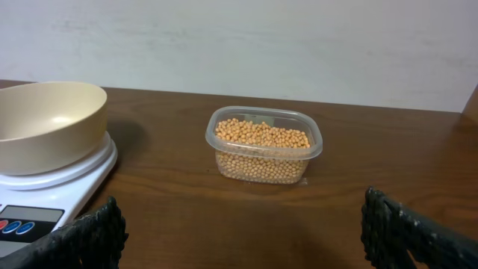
The TCP must translate sideways to align with the scale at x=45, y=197, by 225 millimeters left.
Relative to the gripper, the bowl at x=52, y=111 is on the left.
In camera coordinates, the bowl at x=52, y=111 has a depth of 370 millimeters.
The distance from the camera to the scale is 281 millimeters.
